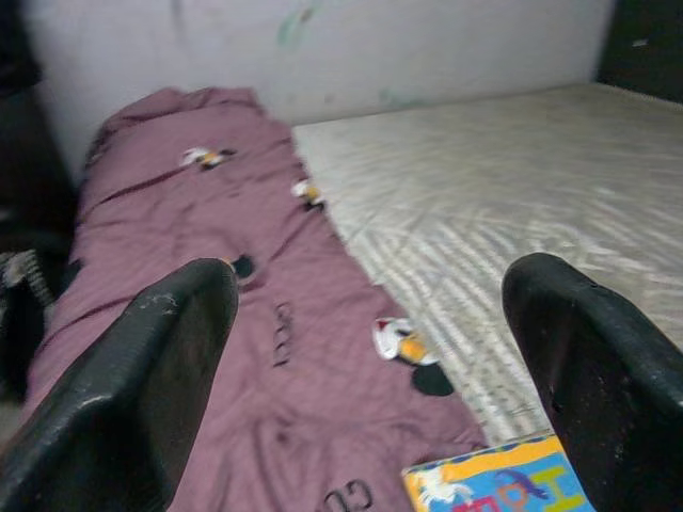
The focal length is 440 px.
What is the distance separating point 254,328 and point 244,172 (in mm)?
507

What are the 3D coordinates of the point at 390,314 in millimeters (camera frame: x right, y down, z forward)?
(62, 80, 592)

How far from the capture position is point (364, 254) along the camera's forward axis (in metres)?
0.753

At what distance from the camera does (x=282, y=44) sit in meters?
1.250

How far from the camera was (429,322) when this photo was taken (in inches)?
23.90

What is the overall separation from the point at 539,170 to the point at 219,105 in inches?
33.24

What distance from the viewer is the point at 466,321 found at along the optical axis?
605 millimetres

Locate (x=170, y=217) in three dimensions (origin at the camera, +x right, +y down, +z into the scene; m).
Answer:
(-0.336, -0.074, 0.842)

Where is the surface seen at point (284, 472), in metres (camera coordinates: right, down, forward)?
(-0.052, 0.190, 0.382)

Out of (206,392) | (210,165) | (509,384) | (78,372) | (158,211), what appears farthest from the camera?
(210,165)

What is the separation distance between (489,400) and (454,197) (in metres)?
0.507

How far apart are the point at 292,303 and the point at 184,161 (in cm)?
58.3

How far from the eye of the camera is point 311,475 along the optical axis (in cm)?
37.9

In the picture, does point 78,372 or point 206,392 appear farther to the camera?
point 206,392

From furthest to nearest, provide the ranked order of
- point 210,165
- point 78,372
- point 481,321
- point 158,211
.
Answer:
point 210,165 → point 158,211 → point 481,321 → point 78,372

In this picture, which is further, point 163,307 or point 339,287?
point 339,287

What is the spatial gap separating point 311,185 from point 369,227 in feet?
0.566

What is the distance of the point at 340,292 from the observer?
2.042 ft

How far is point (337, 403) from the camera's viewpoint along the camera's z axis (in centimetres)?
47.3

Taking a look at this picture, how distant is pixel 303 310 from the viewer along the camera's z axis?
0.595m

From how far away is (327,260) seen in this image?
697 millimetres

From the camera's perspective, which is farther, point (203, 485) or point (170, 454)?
point (203, 485)

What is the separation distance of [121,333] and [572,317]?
0.241 feet
